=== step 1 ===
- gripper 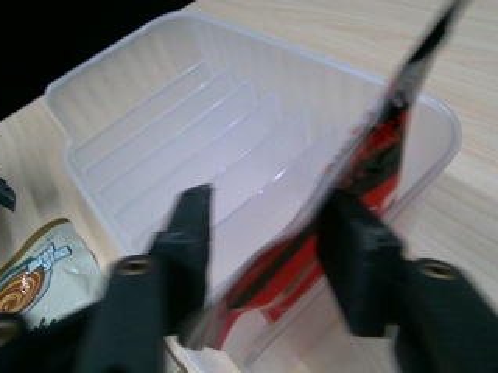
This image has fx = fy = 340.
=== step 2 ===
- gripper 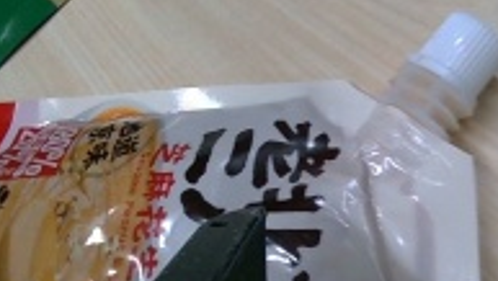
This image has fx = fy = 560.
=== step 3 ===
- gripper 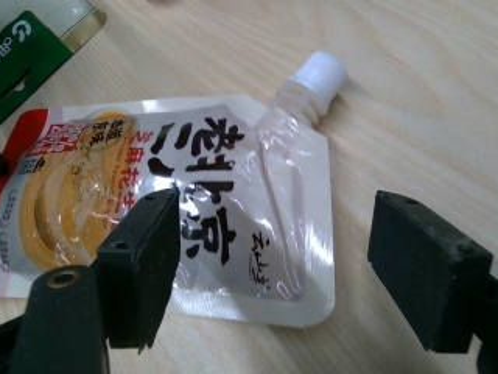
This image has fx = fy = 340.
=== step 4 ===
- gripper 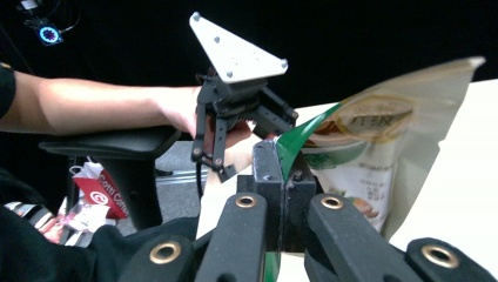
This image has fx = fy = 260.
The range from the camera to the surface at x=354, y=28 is 86 centimeters.
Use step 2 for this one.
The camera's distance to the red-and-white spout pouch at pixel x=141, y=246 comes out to 13 centimeters.
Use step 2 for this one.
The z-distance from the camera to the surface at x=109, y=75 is 19 centimeters.
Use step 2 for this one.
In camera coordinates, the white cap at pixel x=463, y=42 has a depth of 12 centimeters.
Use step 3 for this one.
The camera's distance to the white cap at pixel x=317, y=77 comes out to 13 centimeters.
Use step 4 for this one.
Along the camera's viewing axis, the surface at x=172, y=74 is 112 centimeters out.
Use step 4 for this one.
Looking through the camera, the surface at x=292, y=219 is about 8 centimeters away.
